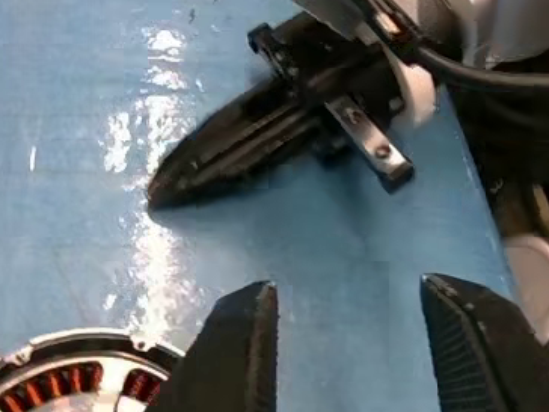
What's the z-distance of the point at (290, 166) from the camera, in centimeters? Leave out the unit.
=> 27.0
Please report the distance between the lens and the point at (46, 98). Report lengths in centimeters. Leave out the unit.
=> 27.2
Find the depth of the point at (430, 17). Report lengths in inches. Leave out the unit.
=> 8.8
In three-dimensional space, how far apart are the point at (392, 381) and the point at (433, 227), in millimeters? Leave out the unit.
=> 76
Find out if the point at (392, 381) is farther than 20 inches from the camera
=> no
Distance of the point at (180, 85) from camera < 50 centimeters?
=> yes
